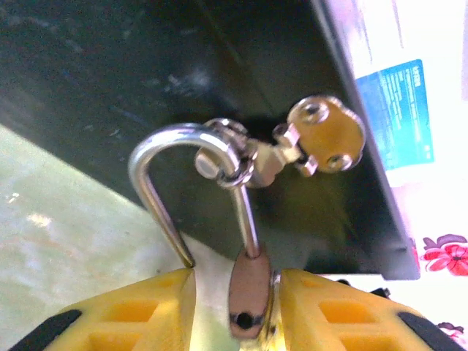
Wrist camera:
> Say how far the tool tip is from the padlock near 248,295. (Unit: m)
I'd put it at 0.015 m.
